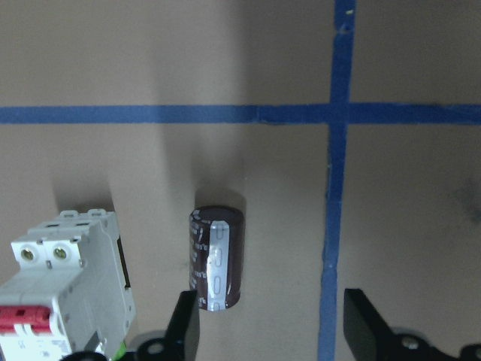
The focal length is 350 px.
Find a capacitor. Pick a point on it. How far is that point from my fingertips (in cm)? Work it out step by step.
Where the fingertips would meet: at (269, 306), depth ≈ 16.0 cm
Capacitor: at (216, 225), depth ≈ 17.6 cm
Forward = object depth - fingertip depth = 17.6 - 16.0 = 1.6 cm
Right of the fingertips ≈ -2.6 cm
Down from the fingertips ≈ -3.6 cm
Distance = √(forward² + right² + down²) = √(1.6² + (-2.6)² + (-3.6)²) = 4.7 cm
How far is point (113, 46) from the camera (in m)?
0.181
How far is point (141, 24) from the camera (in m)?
0.177
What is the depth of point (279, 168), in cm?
19.3
